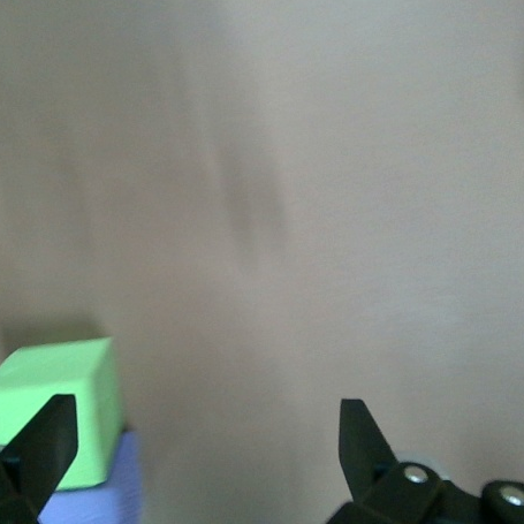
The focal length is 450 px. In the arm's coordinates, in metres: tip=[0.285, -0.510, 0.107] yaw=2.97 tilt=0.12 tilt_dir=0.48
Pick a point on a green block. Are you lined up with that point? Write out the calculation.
Green block: pixel (22, 401)
Spot straight below the gripper: (238, 323)
Error right in the image ~ -0.107 m
Error up in the image ~ -0.024 m
Image right, in the arm's axes = (cos(yaw), sin(yaw)) = (cos(2.97), sin(2.97)) = (-0.985, 0.171)
Image up, in the arm's axes = (-sin(yaw), cos(yaw)) = (-0.171, -0.985)
Move = error right * image right + error up * image up = -0.107 * (-0.985, 0.171) + (-0.024) * (-0.171, -0.985) = (0.109, 0.005) m
Target = tip + move = (0.285, -0.510) + (0.109, 0.005) = (0.394, -0.505) m
Distance to move = sqrt(0.109**2 + 0.005**2) = 0.109 m
Lined up (within 0.02 m)? 0.109 >= 0.02, so no
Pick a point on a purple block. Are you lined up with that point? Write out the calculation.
Purple block: pixel (116, 493)
Spot straight below the gripper: (238, 323)
Error right in the image ~ -0.065 m
Error up in the image ~ -0.085 m
Image right, in the arm's axes = (cos(yaw), sin(yaw)) = (cos(2.97), sin(2.97)) = (-0.985, 0.171)
Image up, in the arm's axes = (-sin(yaw), cos(yaw)) = (-0.171, -0.985)
Move = error right * image right + error up * image up = -0.065 * (-0.985, 0.171) + (-0.085) * (-0.171, -0.985) = (0.079, 0.073) m
Target = tip + move = (0.285, -0.510) + (0.079, 0.073) = (0.364, -0.437) m
Distance to move = sqrt(0.079**2 + 0.073**2) = 0.108 m
Lined up (within 0.02 m)? 0.108 >= 0.02, so no
